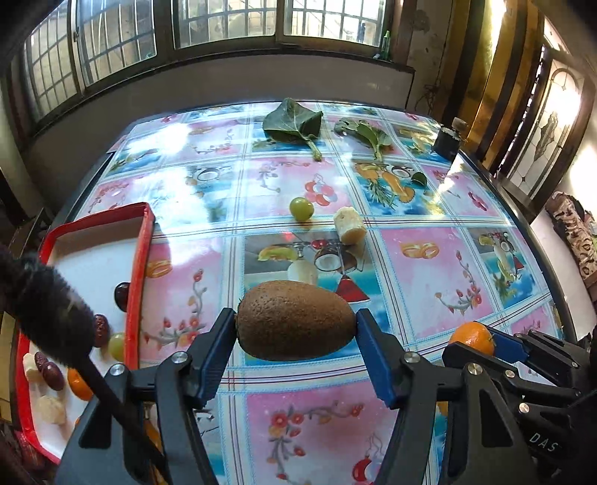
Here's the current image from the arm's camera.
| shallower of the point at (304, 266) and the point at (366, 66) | the point at (304, 266) |
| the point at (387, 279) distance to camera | 21 cm |
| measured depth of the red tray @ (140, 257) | 17 cm |
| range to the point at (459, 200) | 29 cm |
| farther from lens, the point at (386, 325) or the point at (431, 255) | the point at (431, 255) |
